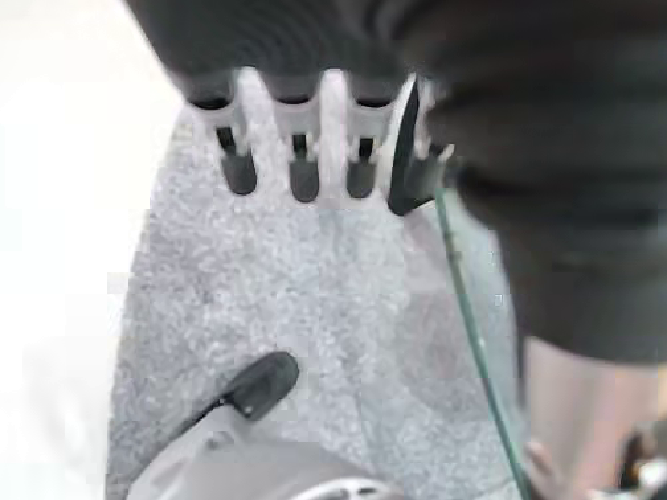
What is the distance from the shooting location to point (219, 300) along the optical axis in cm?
63.0

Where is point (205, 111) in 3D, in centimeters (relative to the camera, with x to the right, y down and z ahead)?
(-3.7, -3.9, 12.4)

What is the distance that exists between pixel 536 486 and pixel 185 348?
0.590 m

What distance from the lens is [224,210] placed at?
0.685 metres

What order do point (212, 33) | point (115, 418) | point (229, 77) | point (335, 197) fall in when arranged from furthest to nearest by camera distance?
1. point (335, 197)
2. point (115, 418)
3. point (229, 77)
4. point (212, 33)

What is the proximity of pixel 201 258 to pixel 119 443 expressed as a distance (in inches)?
11.37

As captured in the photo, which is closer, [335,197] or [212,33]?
[212,33]

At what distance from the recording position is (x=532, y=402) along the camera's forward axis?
6.8cm

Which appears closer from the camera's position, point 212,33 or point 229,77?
point 212,33

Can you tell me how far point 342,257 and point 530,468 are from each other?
62.1cm

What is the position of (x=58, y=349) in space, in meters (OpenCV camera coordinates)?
(-0.391, 0.143, 0.567)

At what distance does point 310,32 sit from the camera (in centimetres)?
6.6

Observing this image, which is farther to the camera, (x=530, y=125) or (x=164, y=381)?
(x=164, y=381)

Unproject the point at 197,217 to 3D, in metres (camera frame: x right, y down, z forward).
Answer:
(-0.221, -0.050, 0.672)

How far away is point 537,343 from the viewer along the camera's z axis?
6.0 cm

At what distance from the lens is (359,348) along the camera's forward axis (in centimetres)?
63.9

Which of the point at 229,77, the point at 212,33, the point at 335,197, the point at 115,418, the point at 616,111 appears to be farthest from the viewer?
the point at 335,197

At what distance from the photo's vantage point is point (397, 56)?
57mm

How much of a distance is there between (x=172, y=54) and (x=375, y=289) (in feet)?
2.036

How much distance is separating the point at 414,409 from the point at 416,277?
0.721 feet

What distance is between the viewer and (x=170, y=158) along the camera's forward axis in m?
0.696

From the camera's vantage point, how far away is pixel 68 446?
20.70 inches

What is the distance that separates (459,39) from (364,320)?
0.628 metres
